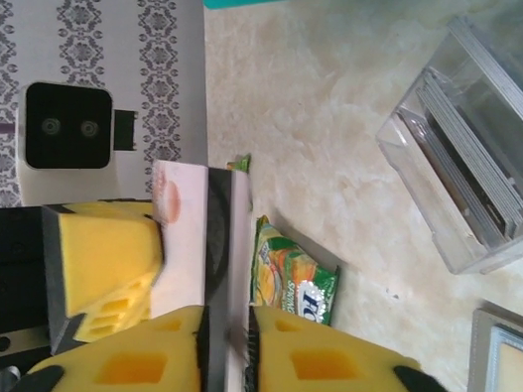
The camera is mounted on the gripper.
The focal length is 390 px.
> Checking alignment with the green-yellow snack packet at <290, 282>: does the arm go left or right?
right
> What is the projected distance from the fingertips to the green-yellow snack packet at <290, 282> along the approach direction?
26.1 centimeters forward.
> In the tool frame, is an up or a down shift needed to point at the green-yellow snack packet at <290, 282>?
Down.
